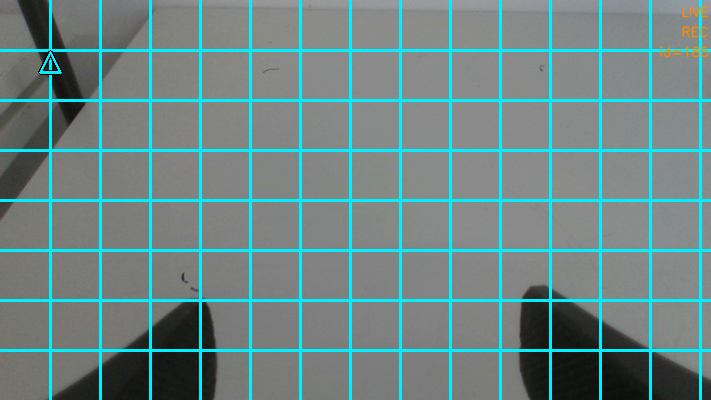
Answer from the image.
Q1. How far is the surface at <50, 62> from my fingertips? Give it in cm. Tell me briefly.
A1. About 37.3 cm from the surface at <50, 62>.

